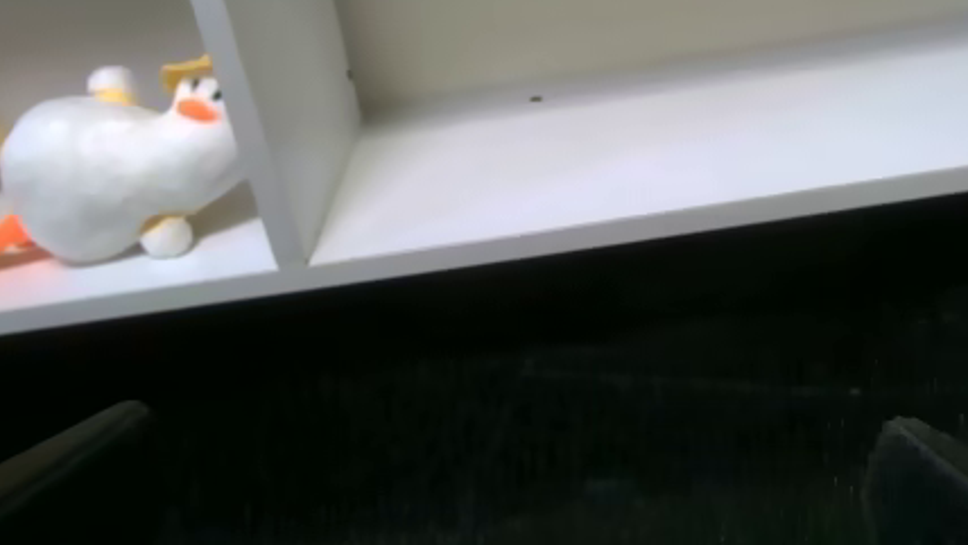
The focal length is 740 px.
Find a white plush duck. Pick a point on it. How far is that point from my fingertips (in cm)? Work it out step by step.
Where the fingertips would meet: pixel (518, 422), depth ~ 9.9 cm
White plush duck: pixel (109, 166), depth ~ 33.4 cm
Ahead = object depth - fingertip depth = 33.4 - 9.9 = 23.5 cm
Right of the fingertips ~ -18.5 cm
Down from the fingertips ~ -4.4 cm
Straight-line distance = sqrt(ahead**2 + right**2 + down**2) = sqrt(23.5**2 + (-18.5)**2 + (-4.4)**2) = 30.2 cm
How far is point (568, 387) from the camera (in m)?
0.355
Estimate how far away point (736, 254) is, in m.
0.423
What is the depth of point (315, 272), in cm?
32.1
